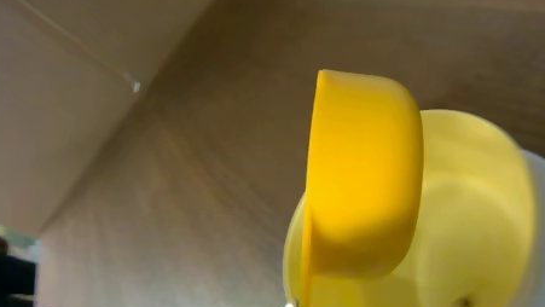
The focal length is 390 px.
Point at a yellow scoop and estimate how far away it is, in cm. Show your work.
Pixel: (365, 154)
Edges: (355, 276), (373, 76)
Apparent size = √((373 - 355)² + (276 - 76)²) = 201 px
Actual size ≈ 6.0 cm
Depth = focal length × actual size / apparent size = 390 × 6.0 / 201 = 11.6 cm
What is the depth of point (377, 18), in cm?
40.7
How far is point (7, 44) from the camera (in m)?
0.70
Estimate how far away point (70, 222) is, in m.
0.74
